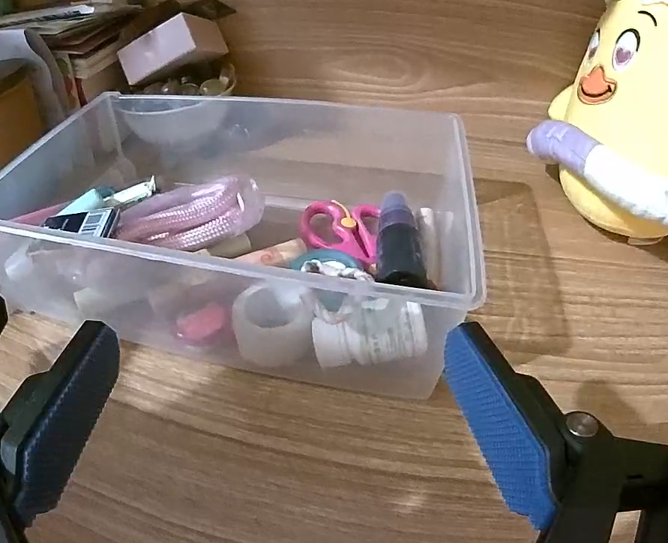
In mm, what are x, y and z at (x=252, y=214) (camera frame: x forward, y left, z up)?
(255, 46, 32)

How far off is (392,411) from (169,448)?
0.335 ft

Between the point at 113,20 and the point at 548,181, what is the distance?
0.398m

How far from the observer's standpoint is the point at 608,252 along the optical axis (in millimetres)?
289

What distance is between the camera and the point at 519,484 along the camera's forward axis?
3.04 inches

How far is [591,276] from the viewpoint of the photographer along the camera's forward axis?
0.272 meters

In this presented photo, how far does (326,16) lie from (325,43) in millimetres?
25

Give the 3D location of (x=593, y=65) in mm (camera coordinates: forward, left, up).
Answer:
(261, -184, 132)

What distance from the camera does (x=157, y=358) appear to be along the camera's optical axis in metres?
0.226

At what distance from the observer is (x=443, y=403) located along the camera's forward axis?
0.212 m

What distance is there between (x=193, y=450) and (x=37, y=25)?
0.327 metres

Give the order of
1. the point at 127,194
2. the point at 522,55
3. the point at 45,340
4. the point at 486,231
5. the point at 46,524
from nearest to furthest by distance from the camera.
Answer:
the point at 46,524, the point at 45,340, the point at 127,194, the point at 486,231, the point at 522,55

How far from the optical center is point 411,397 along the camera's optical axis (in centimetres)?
21.1

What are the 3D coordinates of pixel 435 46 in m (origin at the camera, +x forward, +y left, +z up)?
(0.356, -0.091, 0.187)

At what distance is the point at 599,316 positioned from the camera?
24.8cm

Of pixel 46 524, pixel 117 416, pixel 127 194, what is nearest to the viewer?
pixel 46 524

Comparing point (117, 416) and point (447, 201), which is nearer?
point (117, 416)

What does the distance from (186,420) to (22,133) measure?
9.72 inches

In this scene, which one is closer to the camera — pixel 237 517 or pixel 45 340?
pixel 237 517

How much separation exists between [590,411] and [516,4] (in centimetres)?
30.9

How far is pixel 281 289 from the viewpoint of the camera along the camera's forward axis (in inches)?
6.83

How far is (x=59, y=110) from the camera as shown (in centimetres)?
31.7

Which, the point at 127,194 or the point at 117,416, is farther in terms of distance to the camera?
the point at 127,194
